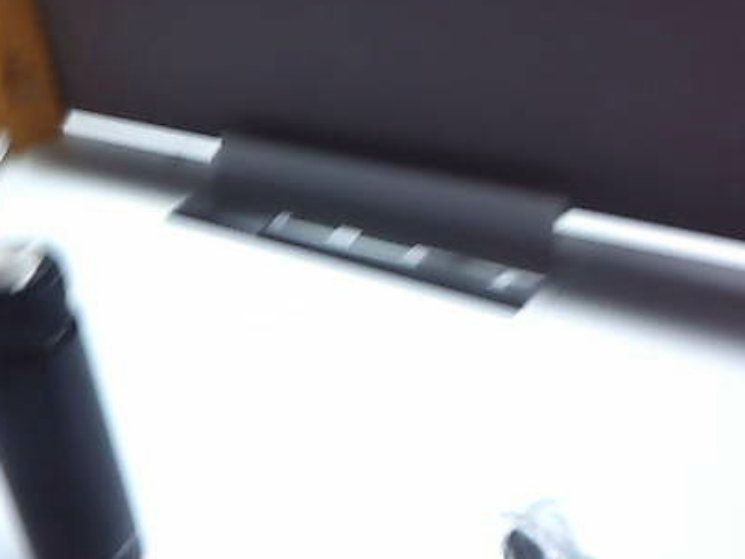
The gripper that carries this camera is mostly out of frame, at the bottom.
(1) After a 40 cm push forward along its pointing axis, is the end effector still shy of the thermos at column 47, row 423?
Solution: no
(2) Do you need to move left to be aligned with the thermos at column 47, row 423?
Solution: yes
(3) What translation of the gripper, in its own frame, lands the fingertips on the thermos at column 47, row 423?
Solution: left by 9.6 cm, then down by 21.7 cm, then forward by 22.6 cm
